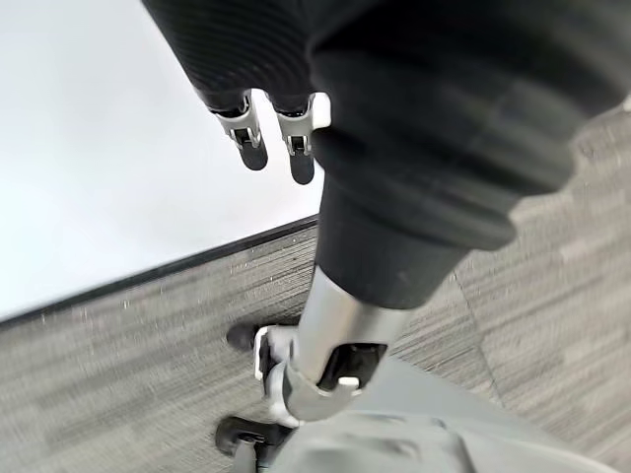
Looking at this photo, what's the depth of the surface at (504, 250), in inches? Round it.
26 in.
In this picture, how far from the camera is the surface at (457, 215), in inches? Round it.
2 in.
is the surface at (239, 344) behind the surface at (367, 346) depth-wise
Yep.
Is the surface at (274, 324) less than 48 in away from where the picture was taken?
Yep.
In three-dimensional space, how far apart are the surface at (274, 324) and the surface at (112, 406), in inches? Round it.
11 in.
